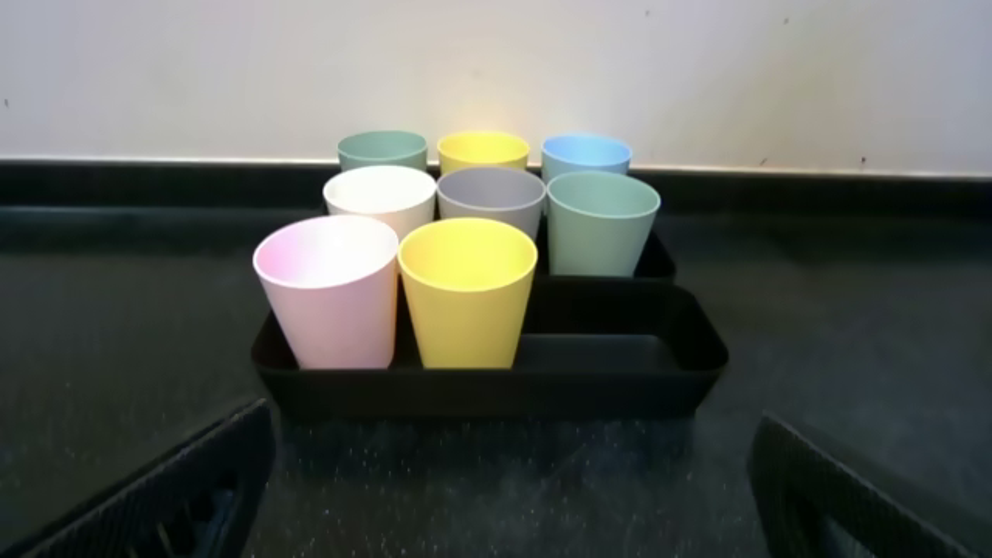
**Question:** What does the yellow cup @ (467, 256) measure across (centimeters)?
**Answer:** Around 6.3 centimeters.

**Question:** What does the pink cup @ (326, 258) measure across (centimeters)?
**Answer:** Around 6.4 centimeters.

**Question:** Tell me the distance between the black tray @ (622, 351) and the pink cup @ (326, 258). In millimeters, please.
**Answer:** Around 200 millimeters.

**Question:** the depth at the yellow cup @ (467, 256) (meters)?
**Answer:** Around 0.302 meters.

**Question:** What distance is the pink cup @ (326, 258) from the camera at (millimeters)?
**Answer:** Around 291 millimeters.

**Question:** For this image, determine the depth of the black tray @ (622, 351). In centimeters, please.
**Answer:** Around 33.8 centimeters.

